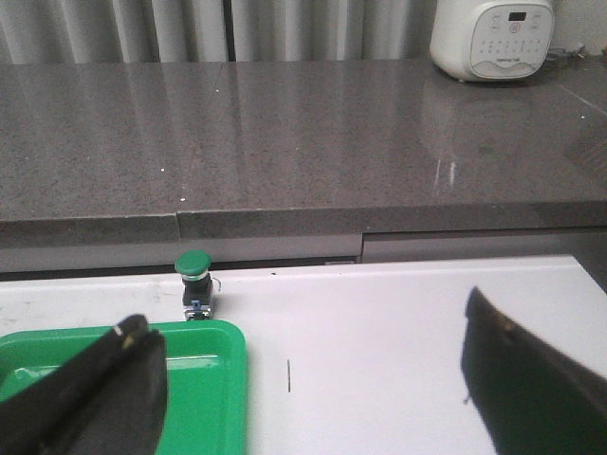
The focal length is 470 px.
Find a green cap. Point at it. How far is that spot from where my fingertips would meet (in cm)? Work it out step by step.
Where the fingertips would meet: pixel (312, 344), depth: about 11.7 cm
Green cap: pixel (193, 263), depth: about 50.6 cm
Ahead = object depth - fingertip depth = 50.6 - 11.7 = 38.9 cm
Right of the fingertips: about -12.0 cm
Down from the fingertips: about 1.9 cm
Distance = sqrt(ahead^2 + right^2 + down^2) = sqrt(38.9^2 + (-12.0)^2 + 1.9^2) = 40.8 cm
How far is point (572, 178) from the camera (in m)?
0.62
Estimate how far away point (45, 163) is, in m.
0.66
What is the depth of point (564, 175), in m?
0.63
